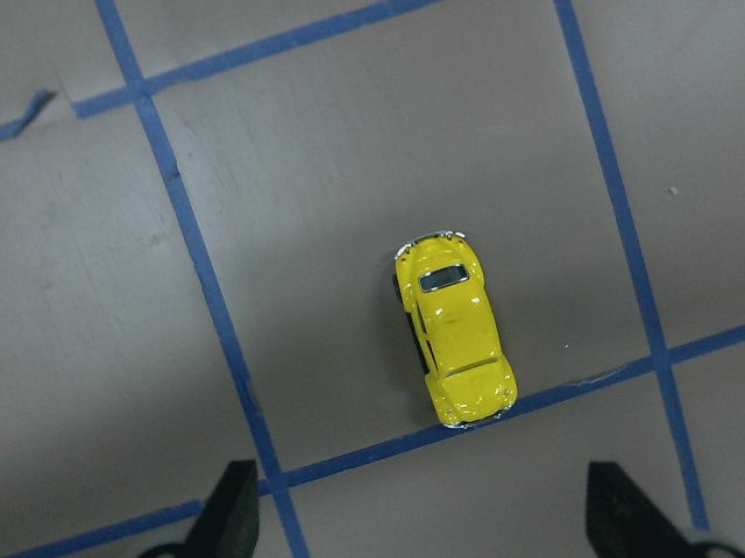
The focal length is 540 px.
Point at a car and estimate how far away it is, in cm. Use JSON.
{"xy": [438, 278], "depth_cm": 27.6}
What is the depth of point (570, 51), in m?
0.283
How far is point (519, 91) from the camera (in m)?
0.284
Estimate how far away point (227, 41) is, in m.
0.275
